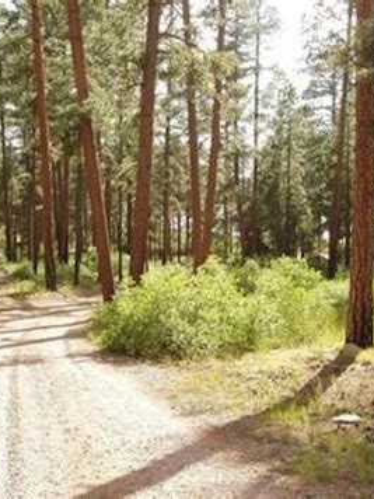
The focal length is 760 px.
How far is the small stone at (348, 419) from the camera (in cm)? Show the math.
Opposite edges: (331, 418), (361, 418)
Physical size ~ 34.7 cm
Size in the image = 361 - 331 = 30 px
Distance from the camera = focal length * physical size / size in the image = 760 * 34.7 / 30 = 879.1 cm
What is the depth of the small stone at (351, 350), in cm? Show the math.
Opposite edges: (343, 346), (357, 356)
Physical size ~ 26.8 cm
Size in the image = sqrt((357 - 343)**2 + (356 - 346)**2) = 17 px
Distance from the camera = focal length * physical size / size in the image = 760 * 26.8 / 17 = 1198.1 cm
